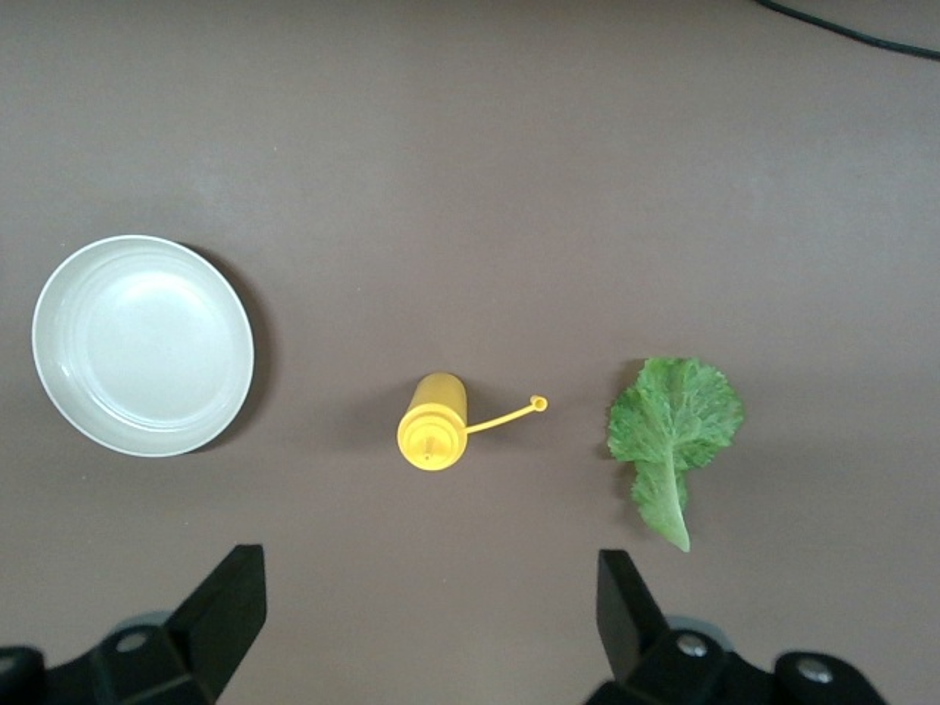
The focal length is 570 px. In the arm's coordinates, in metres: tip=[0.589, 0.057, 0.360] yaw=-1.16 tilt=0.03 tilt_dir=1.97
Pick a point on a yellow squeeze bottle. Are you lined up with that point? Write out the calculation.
Yellow squeeze bottle: pixel (431, 426)
Spot straight below the gripper: (468, 374)
Gap right in the image ≈ -0.021 m
Gap up in the image ≈ -0.011 m
Image right, in the arm's axes = (cos(yaw), sin(yaw)) = (cos(-1.16), sin(-1.16)) = (0.399, -0.917)
Image up, in the arm's axes = (-sin(yaw), cos(yaw)) = (0.917, 0.399)
Move = gap right · image right + gap up · image up = -0.021 · (0.399, -0.917) + (-0.011) · (0.917, 0.399) = (-0.018, 0.015) m
Goal = tip + move = (0.589, 0.057) + (-0.018, 0.015) = (0.571, 0.072) m
Length of the move = √((-0.018)² + 0.015²) = 0.023 m
Lined up (within 0.02 m)? 0.023 ≥ 0.02, so no
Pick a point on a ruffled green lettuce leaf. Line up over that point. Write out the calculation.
Ruffled green lettuce leaf: pixel (671, 434)
Spot straight below the gripper: (468, 374)
Gap right in the image ≈ 0.181 m
Gap up in the image ≈ -0.051 m
Image right, in the arm's axes = (cos(yaw), sin(yaw)) = (cos(-1.16), sin(-1.16)) = (0.399, -0.917)
Image up, in the arm's axes = (-sin(yaw), cos(yaw)) = (0.917, 0.399)
Move = gap right · image right + gap up · image up = 0.181 · (0.399, -0.917) + (-0.051) · (0.917, 0.399) = (0.025, -0.186) m
Goal = tip + move = (0.589, 0.057) + (0.025, -0.186) = (0.614, -0.129) m
Length of the move = √(0.025² + (-0.186)²) = 0.188 m
Lined up already (within 0.02 m)? 0.188 ≥ 0.02, so no
